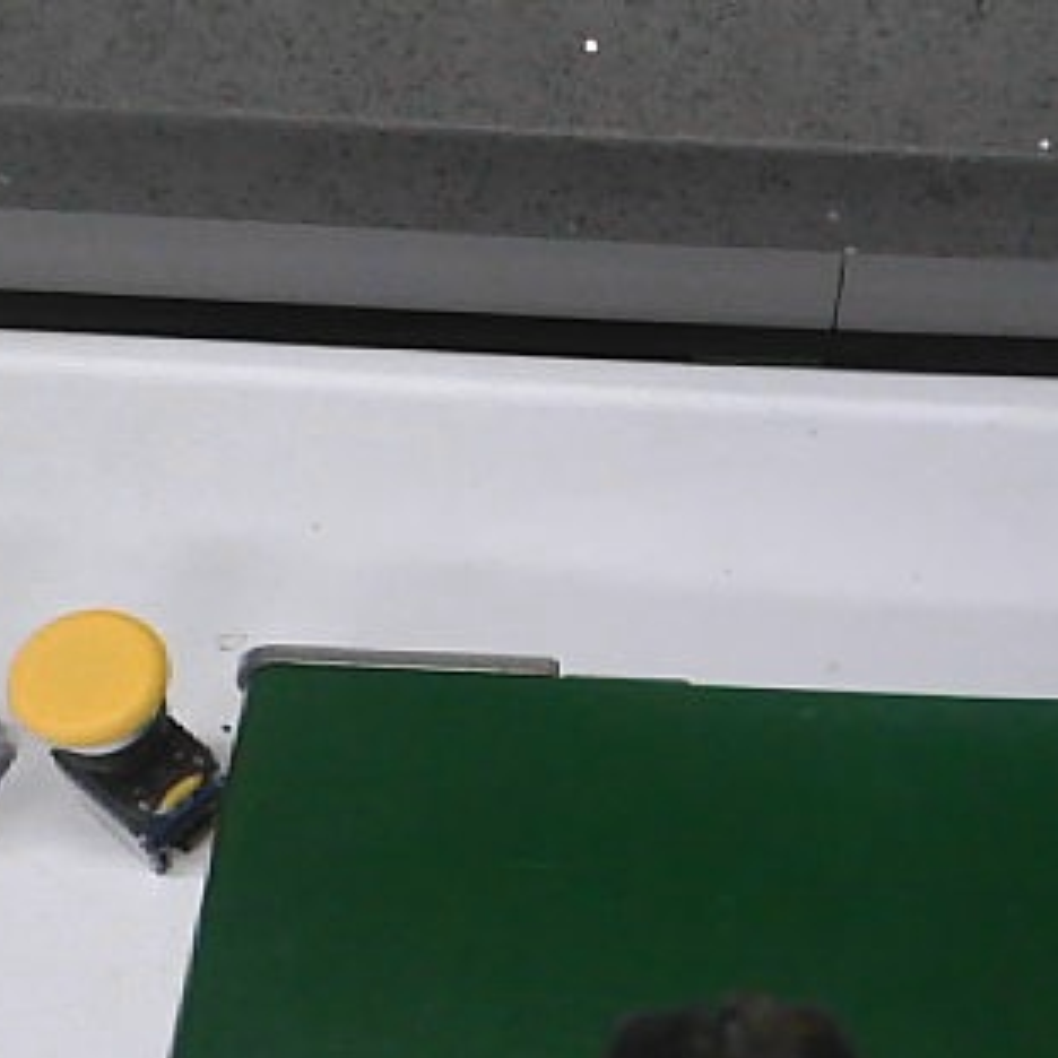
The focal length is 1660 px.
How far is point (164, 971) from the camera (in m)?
0.444
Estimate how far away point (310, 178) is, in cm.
48.4
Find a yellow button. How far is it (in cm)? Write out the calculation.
Location: (86, 676)
Edge pixels: (11, 679), (167, 679)
Span in the image = 167 - 11 = 156 px
True span ≈ 3.6 cm
Distance = focal length · true span / span in the image = 1660 · 3.6 / 156 = 38.3 cm
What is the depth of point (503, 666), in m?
0.413
